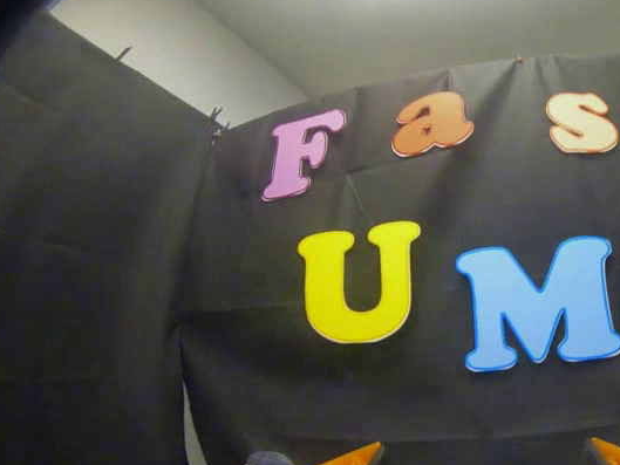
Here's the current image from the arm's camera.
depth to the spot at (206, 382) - 44.1 in.
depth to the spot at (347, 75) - 97.1 in.
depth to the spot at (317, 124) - 50.8 in.
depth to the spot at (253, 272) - 46.0 in.
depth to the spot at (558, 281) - 28.0 in.
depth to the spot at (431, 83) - 45.2 in.
